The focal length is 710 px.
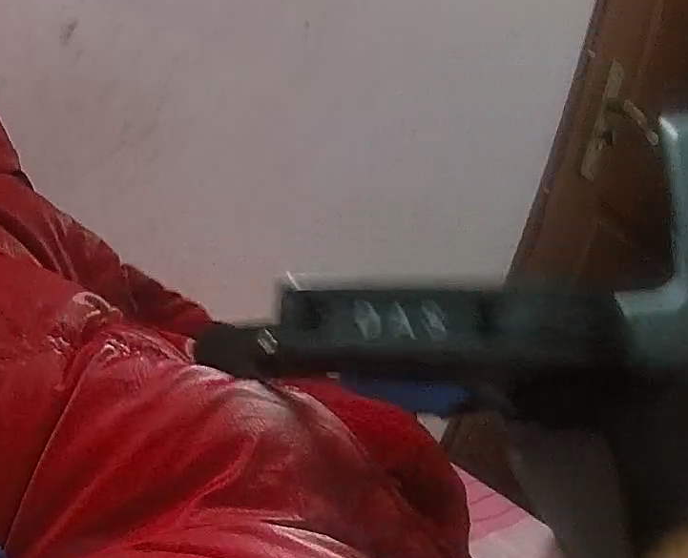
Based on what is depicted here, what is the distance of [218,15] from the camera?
0.519 m

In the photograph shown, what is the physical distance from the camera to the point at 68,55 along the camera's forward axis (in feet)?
1.506

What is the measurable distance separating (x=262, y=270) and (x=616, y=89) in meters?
0.517

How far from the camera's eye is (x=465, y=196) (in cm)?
73.6

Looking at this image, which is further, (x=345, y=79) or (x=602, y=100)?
(x=602, y=100)

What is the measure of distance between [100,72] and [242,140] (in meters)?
0.133

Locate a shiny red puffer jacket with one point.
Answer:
(22, 427)

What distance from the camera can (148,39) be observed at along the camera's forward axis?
0.493 meters

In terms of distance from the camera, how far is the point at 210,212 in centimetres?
57.0

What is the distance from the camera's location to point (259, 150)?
57.9 cm

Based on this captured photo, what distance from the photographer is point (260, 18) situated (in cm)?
54.2

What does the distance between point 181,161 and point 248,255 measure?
0.106m

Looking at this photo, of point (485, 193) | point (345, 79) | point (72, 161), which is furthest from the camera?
point (485, 193)

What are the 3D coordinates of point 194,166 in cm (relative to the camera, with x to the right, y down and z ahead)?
(-11.4, -9.0, 54.8)

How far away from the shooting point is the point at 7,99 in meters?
0.440

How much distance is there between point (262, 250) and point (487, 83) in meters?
0.296

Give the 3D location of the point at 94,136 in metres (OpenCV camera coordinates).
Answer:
(-0.175, -0.107, 0.489)

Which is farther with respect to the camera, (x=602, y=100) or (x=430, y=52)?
(x=602, y=100)
